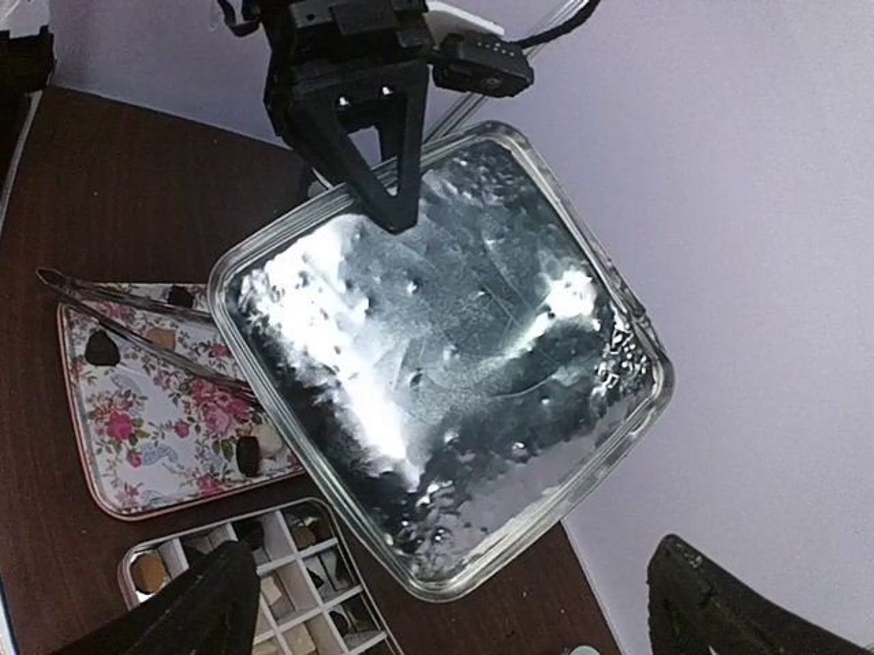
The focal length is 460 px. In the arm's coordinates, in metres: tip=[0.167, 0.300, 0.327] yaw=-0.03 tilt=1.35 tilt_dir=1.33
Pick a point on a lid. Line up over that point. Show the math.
Lid: at (459, 369)
Where the gripper would land: (171, 639)
Gap right in the picture ≈ 0.038 m
Gap up in the picture ≈ 0.110 m
Picture right, in the arm's axes = (cos(yaw), sin(yaw)) = (cos(-0.03), sin(-0.03)) = (1.000, -0.030)
Picture up, in the arm's axes = (-sin(yaw), cos(yaw)) = (0.030, 1.000)
Move = gap right × picture right + gap up × picture up = 0.038 × (1.000, -0.030) + 0.110 × (0.030, 1.000) = (0.041, 0.109) m
Target = tip + move = (0.167, 0.300) + (0.041, 0.109) = (0.208, 0.409) m
Distance to move = √(0.041² + 0.109²) = 0.116 m
Lined up already (within 0.02 m)? 0.116 ≥ 0.02, so no
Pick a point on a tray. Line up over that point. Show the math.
Tray: at (159, 430)
Where the gripper would land: (171, 639)
Gap right in the picture ≈ -0.062 m
Gap up in the picture ≈ 0.162 m
Picture right, in the arm's axes = (cos(yaw), sin(yaw)) = (cos(-0.03), sin(-0.03)) = (1.000, -0.030)
Picture up, in the arm's axes = (-sin(yaw), cos(yaw)) = (0.030, 1.000)
Move = gap right × picture right + gap up × picture up = -0.062 × (1.000, -0.030) + 0.162 × (0.030, 1.000) = (-0.057, 0.164) m
Target = tip + move = (0.167, 0.300) + (-0.057, 0.164) = (0.110, 0.464) m
Distance to move = √((-0.057)² + 0.164²) = 0.174 m
Lined up already (within 0.02 m)? 0.174 ≥ 0.02, so no
